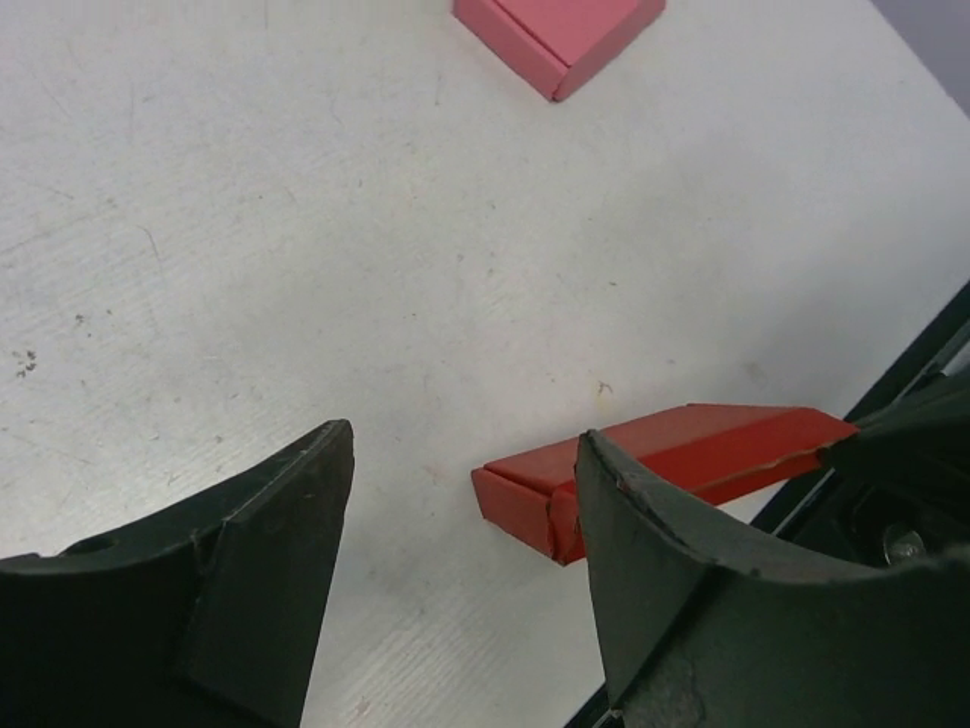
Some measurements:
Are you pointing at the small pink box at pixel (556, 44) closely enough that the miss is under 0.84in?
no
